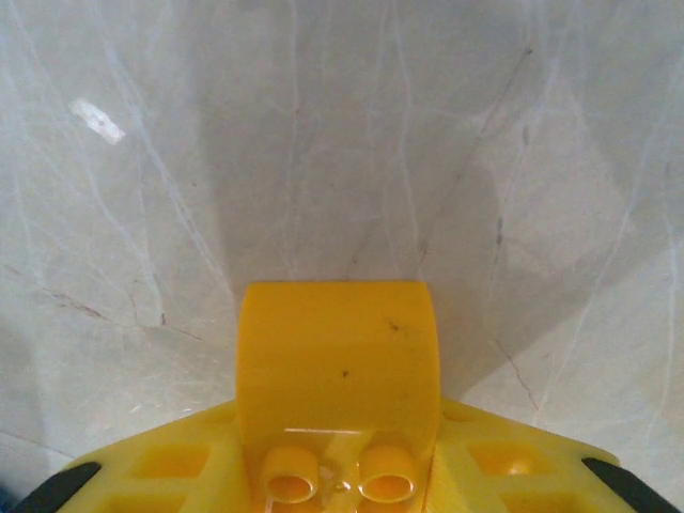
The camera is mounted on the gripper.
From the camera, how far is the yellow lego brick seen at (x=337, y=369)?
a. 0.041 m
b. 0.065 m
b. 0.065 m

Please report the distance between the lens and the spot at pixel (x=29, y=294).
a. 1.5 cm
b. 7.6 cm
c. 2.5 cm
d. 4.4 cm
b. 7.6 cm

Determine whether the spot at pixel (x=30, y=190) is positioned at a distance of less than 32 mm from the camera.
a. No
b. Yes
a. No

